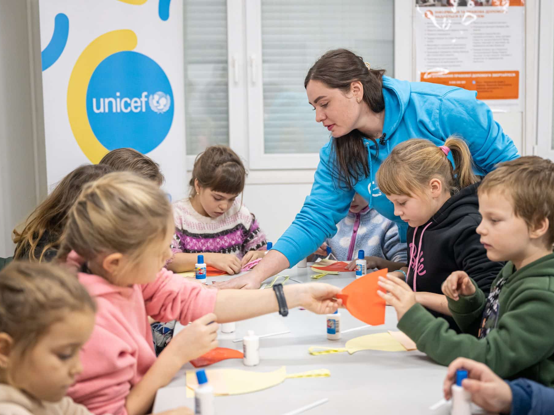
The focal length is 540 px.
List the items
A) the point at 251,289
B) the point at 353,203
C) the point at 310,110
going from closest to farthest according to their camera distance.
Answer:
the point at 251,289, the point at 353,203, the point at 310,110

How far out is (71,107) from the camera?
346 cm

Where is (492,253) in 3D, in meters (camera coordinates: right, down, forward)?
(0.55, 0.12, 1.37)

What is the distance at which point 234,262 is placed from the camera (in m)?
2.60

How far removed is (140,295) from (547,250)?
3.39 ft

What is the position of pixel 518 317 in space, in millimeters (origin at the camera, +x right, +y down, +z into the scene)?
(536, 245, 1189)

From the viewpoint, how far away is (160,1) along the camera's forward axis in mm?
3483

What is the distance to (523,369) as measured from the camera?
1.22m

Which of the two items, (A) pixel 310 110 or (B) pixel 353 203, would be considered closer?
(B) pixel 353 203

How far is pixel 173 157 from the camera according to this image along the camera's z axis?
360cm

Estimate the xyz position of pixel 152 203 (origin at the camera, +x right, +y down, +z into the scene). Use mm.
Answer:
(-292, -8, 1277)

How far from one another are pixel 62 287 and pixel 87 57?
2806 mm

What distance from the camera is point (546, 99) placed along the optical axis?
13.5ft

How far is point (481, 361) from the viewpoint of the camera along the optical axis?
1210 millimetres

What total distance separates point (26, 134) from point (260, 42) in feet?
6.19

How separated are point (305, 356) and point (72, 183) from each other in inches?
38.2

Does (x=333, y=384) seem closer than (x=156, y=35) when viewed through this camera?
Yes

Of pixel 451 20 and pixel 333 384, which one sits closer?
pixel 333 384

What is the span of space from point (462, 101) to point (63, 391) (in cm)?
192

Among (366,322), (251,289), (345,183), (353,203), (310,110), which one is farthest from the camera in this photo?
(310,110)

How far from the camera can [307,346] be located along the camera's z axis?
5.12 feet

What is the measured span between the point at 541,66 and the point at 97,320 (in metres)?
4.01

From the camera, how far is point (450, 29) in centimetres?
406
